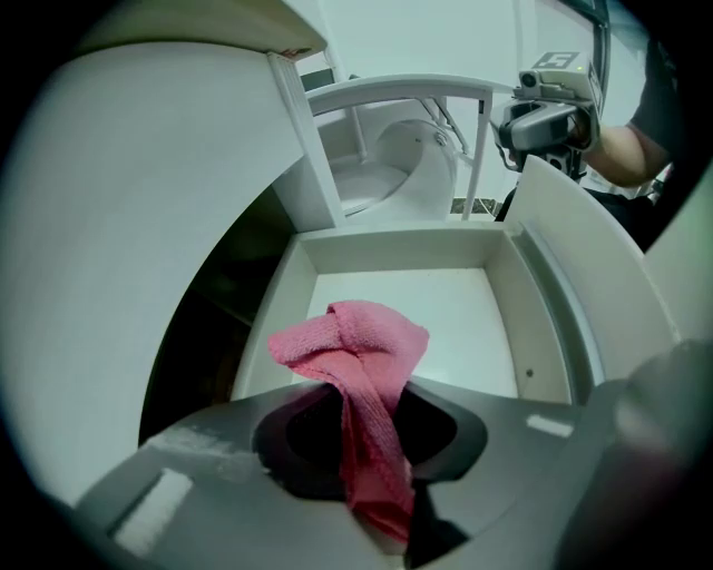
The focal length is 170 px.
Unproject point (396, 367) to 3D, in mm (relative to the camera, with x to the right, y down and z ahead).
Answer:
(17, 40, 77)

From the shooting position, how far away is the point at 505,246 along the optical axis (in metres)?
0.13

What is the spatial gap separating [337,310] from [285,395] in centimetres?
4.8

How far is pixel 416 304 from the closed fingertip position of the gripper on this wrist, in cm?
9.0

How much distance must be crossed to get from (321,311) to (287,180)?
0.14m

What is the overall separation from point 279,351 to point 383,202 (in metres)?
0.53

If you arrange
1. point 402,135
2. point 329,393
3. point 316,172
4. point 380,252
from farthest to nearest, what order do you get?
point 402,135, point 380,252, point 316,172, point 329,393

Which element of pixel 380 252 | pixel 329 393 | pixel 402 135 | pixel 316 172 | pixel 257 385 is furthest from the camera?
pixel 402 135

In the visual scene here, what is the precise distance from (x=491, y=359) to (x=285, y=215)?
267 millimetres

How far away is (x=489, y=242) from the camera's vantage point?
148 mm

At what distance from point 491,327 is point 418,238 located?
4.73 inches

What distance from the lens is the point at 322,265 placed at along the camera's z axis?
0.677 feet

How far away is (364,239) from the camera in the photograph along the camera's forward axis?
0.552 feet

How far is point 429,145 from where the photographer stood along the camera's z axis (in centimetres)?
41.6

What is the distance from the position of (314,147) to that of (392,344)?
6.94 inches

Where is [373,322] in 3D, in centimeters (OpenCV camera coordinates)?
(0.7, 1.8, 8.2)

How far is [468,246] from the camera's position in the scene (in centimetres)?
15.8

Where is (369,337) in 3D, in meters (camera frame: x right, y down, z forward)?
(0.004, 0.025, 0.080)

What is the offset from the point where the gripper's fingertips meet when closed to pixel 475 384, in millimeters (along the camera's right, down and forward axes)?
(97, 36, 13)

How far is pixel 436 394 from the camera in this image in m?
0.06

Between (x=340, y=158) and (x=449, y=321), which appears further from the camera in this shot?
(x=340, y=158)

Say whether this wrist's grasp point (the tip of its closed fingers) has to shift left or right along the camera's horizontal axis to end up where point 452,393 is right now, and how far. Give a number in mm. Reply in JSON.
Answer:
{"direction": "right", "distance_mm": 34}

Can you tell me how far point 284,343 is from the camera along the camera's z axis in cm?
7.7

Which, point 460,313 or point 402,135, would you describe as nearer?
point 460,313

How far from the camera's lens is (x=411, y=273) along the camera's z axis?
0.638 feet

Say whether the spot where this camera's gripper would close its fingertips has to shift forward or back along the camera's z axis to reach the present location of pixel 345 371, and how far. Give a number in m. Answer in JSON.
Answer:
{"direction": "back", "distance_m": 0.032}

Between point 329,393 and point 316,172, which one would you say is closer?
point 329,393
